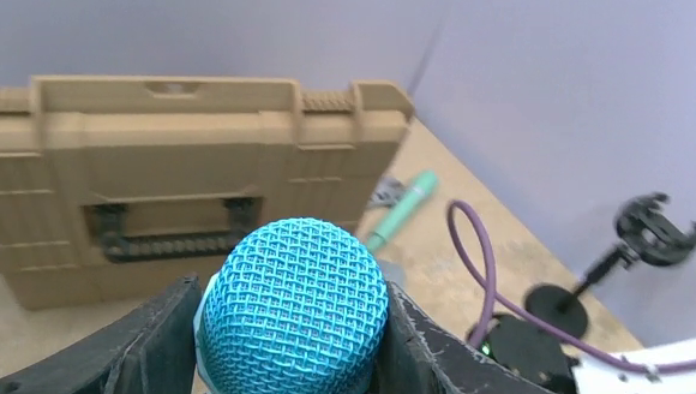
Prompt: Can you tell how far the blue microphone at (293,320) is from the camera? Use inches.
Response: about 4.3 inches

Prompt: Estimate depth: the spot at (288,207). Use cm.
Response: about 52.9 centimeters

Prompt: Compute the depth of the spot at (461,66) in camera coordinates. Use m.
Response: about 1.062 meters

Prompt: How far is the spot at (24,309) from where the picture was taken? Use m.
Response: about 0.666 meters

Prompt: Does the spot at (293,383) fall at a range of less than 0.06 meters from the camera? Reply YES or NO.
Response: NO

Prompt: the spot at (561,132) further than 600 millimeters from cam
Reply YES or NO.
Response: YES

